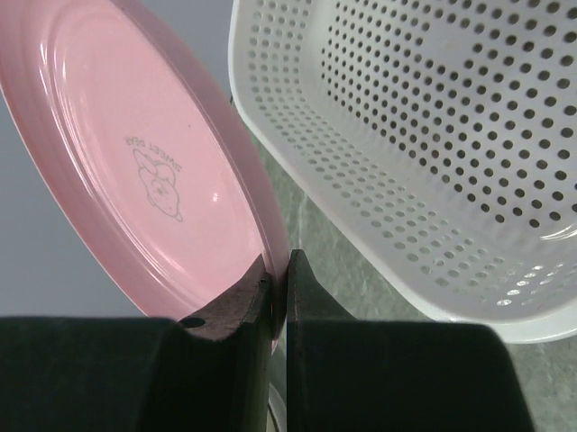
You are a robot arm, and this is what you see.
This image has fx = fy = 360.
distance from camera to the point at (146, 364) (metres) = 0.032
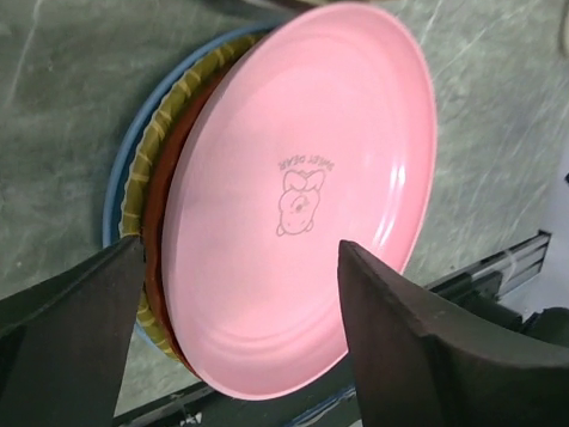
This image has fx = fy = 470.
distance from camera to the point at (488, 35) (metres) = 0.434
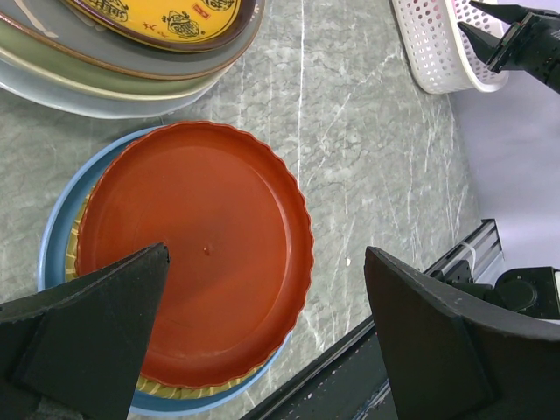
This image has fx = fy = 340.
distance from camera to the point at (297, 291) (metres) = 0.278
